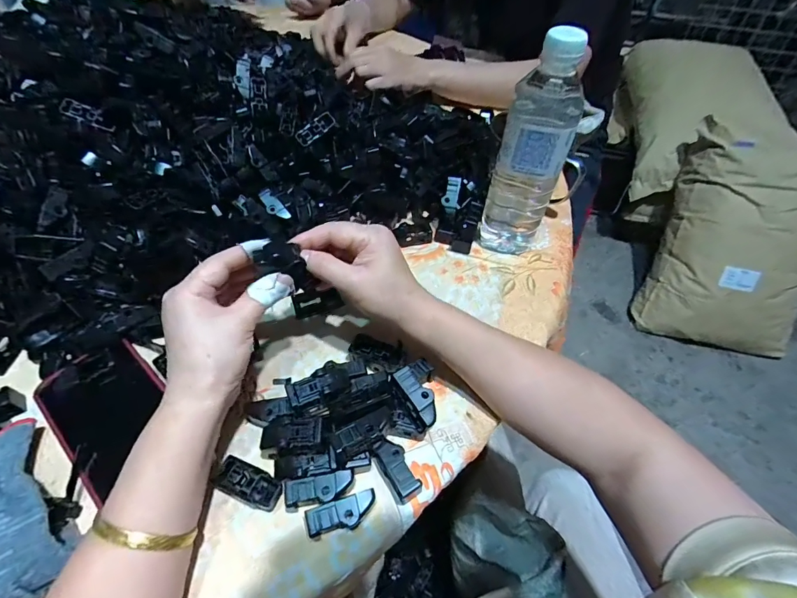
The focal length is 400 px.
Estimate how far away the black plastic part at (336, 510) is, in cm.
28.1
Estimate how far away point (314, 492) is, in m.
0.282
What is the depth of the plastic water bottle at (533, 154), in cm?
38.7
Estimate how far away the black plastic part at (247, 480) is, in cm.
29.3
